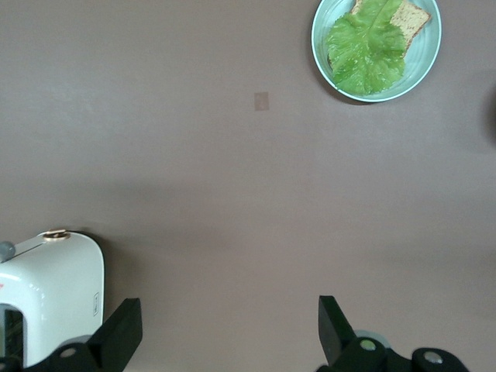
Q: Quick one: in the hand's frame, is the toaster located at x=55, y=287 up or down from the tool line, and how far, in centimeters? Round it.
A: 10 cm down
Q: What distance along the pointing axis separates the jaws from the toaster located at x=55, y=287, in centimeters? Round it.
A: approx. 24 cm
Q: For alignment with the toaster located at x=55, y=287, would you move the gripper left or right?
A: left
